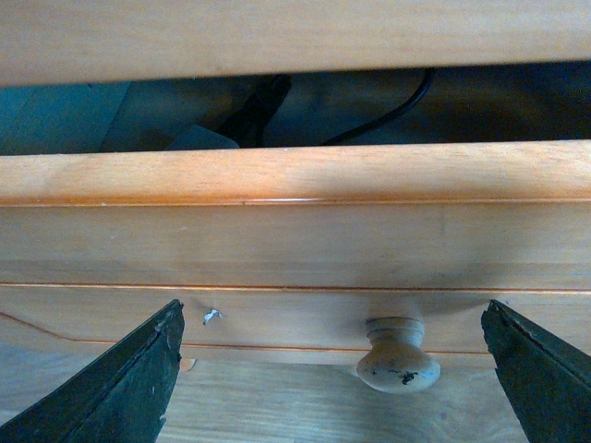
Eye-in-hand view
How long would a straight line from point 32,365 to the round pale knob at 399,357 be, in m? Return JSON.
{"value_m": 0.546}
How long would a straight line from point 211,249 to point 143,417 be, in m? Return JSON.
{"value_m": 0.038}
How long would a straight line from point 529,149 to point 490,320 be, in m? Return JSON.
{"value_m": 0.046}
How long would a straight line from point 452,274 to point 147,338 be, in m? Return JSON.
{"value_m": 0.071}
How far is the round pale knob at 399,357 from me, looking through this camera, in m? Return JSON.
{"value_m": 0.100}
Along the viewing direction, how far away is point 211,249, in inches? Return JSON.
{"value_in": 3.2}
